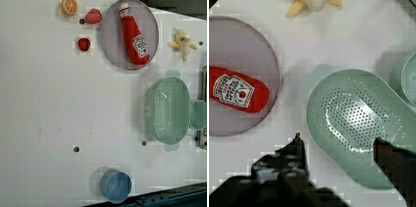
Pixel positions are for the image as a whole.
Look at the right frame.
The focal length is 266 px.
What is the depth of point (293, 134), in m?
0.592
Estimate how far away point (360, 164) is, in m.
0.553
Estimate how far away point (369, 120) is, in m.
0.561
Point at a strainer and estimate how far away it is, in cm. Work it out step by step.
Location: (365, 124)
Opposite edges: (332, 158), (396, 94)
Size in pixels = sqrt((396 - 332)^2 + (158 - 94)^2) = 91 px
Real size: about 18.1 cm
Distance = focal length * real size / size in pixels = 266 * 18.1 / 91 = 52.9 cm
